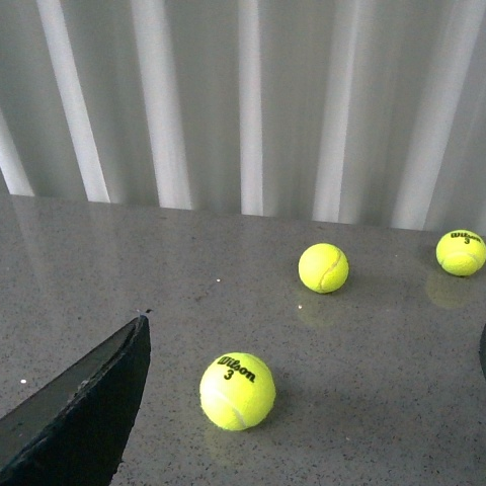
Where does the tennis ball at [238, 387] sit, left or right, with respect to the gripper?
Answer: left
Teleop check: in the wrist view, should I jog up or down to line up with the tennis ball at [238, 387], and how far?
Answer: down: 20.8 cm
